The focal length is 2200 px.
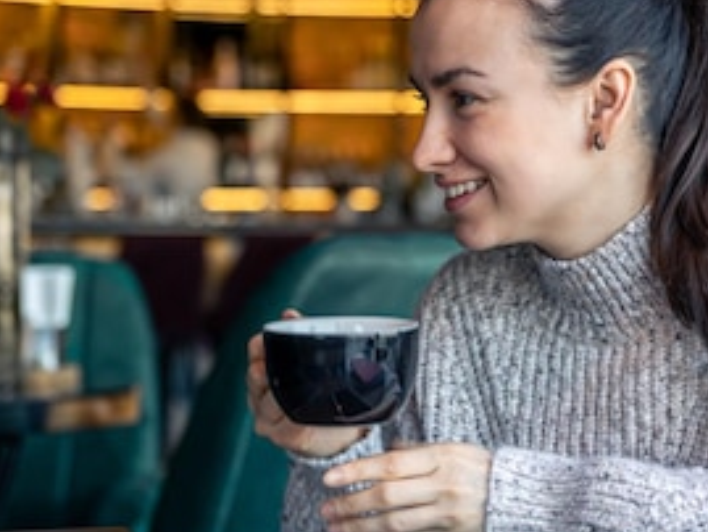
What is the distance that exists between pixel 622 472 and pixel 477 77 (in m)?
0.30

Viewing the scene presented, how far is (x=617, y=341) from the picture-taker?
1.60 metres

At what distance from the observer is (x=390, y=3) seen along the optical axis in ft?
34.2

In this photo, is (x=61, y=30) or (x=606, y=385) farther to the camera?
(x=61, y=30)

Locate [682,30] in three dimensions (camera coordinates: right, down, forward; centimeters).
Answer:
(24, -17, 162)

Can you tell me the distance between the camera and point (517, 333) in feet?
5.46

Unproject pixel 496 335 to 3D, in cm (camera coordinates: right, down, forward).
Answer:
(11, 5, 167)

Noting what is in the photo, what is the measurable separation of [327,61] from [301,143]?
411mm

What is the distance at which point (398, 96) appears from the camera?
34.1 feet

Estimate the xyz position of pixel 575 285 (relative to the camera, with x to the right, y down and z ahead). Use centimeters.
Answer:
(16, 1, 159)

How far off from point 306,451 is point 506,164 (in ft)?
0.79

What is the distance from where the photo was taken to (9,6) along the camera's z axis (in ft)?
32.8

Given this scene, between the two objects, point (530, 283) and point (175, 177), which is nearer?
point (530, 283)

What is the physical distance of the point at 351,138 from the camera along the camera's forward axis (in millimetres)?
10592

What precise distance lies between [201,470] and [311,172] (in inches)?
320

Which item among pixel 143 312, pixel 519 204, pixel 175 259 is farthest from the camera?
pixel 175 259

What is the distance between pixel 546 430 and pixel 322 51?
9033 mm

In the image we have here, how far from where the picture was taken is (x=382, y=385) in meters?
1.33

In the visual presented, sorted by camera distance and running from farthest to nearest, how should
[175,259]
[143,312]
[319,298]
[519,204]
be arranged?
[175,259] > [143,312] > [319,298] > [519,204]

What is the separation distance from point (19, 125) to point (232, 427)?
69.3 inches

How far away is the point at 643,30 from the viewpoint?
1600mm

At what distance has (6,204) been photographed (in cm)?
388

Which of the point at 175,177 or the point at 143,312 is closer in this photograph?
the point at 143,312
